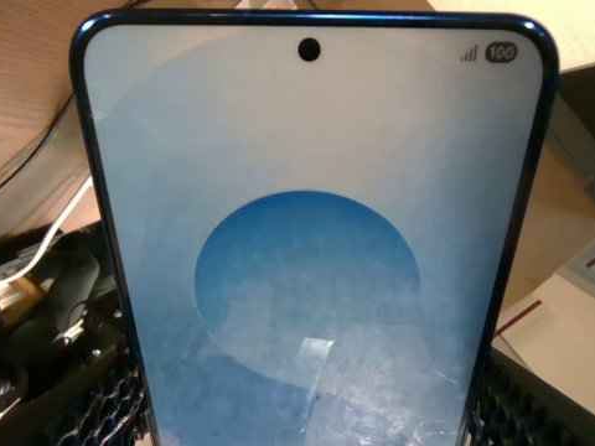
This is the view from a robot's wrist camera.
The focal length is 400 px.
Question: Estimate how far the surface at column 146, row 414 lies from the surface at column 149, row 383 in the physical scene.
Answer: 0.9 centimeters.

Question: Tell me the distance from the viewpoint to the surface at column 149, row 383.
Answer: 9.1 centimeters.

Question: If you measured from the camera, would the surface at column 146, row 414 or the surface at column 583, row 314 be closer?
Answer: The surface at column 146, row 414.

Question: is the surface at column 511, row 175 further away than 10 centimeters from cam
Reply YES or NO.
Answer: NO.

